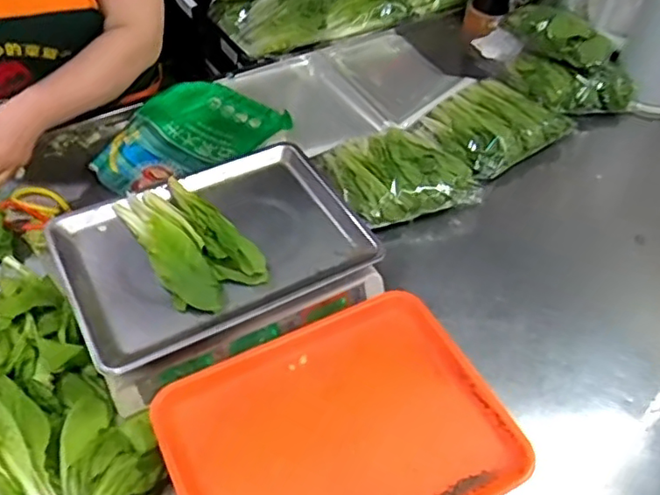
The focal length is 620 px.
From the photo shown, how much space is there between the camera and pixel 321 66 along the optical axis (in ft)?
3.629

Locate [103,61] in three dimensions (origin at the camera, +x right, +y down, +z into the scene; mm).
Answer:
(-335, -276, 912)

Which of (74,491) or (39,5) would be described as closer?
(74,491)

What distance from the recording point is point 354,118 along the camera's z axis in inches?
40.60

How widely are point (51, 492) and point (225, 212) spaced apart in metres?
0.356

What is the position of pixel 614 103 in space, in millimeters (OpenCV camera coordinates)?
(473, -240, 1026)

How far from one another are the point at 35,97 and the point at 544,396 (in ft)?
2.592

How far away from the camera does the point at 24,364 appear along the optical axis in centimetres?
69.6

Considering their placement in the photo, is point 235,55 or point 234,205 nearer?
point 234,205

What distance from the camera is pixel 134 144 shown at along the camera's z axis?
0.968m

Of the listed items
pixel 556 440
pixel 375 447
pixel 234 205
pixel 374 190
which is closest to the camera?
pixel 375 447

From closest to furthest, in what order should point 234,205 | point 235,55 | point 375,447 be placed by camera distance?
point 375,447, point 234,205, point 235,55

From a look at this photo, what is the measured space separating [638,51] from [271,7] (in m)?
0.657

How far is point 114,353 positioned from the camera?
0.638 meters

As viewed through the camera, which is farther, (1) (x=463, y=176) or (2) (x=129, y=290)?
(1) (x=463, y=176)

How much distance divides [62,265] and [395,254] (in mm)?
430

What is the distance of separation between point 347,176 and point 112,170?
363mm

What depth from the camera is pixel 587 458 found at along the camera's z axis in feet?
2.209

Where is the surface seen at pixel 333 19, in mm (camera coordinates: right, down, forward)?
(6, -415, 1121)

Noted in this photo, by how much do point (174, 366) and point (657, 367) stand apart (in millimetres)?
571

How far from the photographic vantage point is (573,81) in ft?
3.300

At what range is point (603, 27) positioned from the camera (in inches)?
42.56

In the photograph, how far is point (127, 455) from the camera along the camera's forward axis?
2.049 ft
